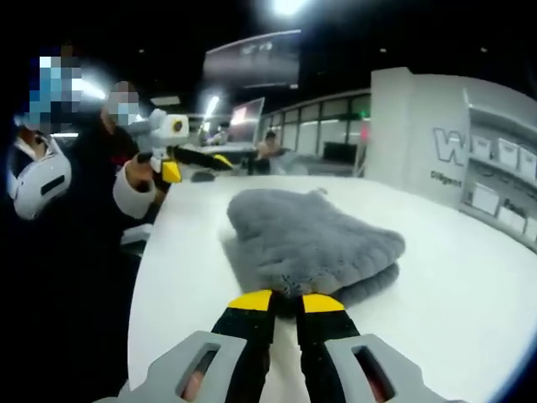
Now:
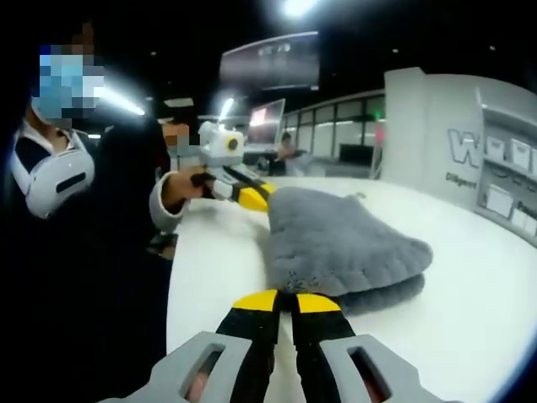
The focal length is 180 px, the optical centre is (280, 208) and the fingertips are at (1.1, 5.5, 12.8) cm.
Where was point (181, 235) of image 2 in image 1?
[152, 235]
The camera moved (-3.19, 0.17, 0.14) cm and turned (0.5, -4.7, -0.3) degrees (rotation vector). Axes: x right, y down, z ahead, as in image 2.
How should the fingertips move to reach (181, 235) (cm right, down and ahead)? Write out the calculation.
Match in image 1: (152, 235)
Lens distortion: too large to triangulate
Depth by eye ≈ 25.4 cm
Right of the camera ≈ -15.8 cm
Down from the camera ≈ 4.2 cm
Offset = (right, down, depth) − fingertips = (-15.8, 4.2, 25.4) − (1.1, 5.5, 12.8) = (-16.9, -1.3, 12.6) cm
Between the fingers? no
